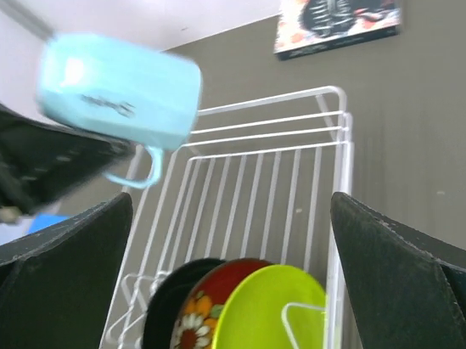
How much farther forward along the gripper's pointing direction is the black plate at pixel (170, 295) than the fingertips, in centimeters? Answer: The black plate at pixel (170, 295): 2.9 centimeters.
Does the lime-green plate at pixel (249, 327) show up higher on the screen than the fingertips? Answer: No.
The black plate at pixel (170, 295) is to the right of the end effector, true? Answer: no
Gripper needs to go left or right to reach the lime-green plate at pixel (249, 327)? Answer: From what I can see, right.
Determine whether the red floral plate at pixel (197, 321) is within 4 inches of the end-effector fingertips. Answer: no
